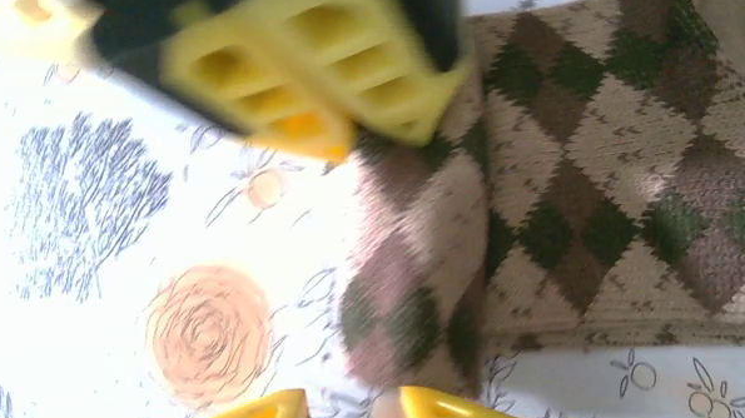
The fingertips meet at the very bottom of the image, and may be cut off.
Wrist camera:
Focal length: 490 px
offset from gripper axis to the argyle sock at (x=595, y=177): Right 58mm, then up 34mm
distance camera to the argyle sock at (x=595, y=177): 115mm
